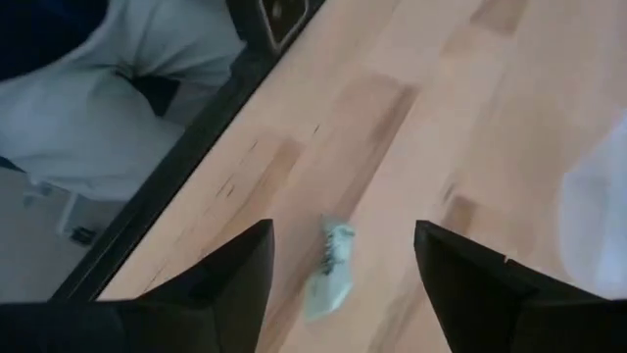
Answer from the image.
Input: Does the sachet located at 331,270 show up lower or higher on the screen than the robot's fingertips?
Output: Lower.
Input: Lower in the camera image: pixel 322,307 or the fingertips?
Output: Pixel 322,307.
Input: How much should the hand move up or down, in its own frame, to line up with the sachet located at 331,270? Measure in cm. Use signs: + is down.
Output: +3.5
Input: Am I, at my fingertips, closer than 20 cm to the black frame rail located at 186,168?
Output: Yes.
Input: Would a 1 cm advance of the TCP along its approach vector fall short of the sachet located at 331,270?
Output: Yes.
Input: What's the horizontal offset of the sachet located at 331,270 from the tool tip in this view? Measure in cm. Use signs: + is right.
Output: -0.5
